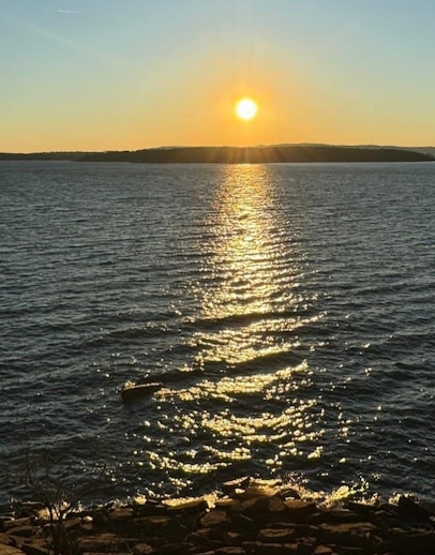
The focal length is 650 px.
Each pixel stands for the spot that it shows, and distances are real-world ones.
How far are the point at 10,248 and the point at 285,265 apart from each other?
28.5m

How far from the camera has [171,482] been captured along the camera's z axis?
79.8 ft

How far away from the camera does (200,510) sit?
69.9 ft

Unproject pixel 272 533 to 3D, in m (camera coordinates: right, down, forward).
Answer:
(1.59, 7.20, 19.06)

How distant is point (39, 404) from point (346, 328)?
18917 mm

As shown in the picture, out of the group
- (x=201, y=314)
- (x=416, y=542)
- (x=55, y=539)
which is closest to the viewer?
(x=55, y=539)

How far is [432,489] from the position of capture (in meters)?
23.8

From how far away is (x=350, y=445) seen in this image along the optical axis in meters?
26.7

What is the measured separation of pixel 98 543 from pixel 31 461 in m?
7.48

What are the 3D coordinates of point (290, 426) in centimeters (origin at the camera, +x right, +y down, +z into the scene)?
(314, 631, 2813)

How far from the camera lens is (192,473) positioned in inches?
979

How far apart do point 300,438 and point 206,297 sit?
21.3 m

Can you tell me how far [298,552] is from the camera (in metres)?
17.8

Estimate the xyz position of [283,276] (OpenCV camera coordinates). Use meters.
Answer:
(5.53, -0.05, 54.40)

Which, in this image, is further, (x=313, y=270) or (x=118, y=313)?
(x=313, y=270)

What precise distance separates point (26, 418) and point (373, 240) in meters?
52.1

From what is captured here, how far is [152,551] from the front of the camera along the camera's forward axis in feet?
60.8

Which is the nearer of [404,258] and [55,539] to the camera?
[55,539]

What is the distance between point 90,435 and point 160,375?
241 inches

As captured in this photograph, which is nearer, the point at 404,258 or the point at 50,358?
the point at 50,358

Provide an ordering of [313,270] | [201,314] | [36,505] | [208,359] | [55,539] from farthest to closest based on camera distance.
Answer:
[313,270], [201,314], [208,359], [36,505], [55,539]

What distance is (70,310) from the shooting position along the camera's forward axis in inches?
1711

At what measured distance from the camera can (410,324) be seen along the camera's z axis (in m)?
40.2
